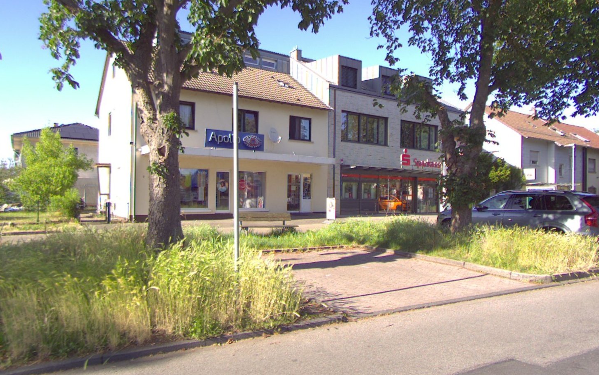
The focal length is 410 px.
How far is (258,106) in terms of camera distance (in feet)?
70.7

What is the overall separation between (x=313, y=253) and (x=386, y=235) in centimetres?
265

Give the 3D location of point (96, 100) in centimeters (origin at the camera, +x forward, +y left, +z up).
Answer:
(2405, 1240, 507)

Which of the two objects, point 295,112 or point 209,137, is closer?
point 209,137

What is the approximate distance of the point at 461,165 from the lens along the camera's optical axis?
434 inches

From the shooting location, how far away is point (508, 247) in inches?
352

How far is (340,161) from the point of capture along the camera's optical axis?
24.8 meters

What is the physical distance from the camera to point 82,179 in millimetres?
32801

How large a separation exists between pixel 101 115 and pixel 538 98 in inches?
870

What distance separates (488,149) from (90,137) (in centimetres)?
3457

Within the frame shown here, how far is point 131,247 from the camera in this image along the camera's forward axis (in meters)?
5.46

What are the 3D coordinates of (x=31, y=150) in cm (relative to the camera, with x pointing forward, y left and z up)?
(2739, 1881, 251)

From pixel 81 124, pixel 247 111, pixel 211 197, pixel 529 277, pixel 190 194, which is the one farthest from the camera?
pixel 81 124

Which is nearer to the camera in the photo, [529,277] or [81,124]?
[529,277]

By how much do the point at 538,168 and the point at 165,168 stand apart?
1609 inches

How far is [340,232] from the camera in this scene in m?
12.3

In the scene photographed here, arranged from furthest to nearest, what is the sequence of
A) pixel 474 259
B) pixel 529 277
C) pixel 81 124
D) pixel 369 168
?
pixel 81 124 → pixel 369 168 → pixel 474 259 → pixel 529 277

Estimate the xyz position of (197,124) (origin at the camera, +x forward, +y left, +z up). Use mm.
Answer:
(19532, 4966, 2952)

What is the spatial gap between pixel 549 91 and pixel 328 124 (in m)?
11.0

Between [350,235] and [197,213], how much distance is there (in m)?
9.89

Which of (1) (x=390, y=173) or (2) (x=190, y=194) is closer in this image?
(2) (x=190, y=194)

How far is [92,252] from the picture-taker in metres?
5.28

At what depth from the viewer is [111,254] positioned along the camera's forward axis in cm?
568
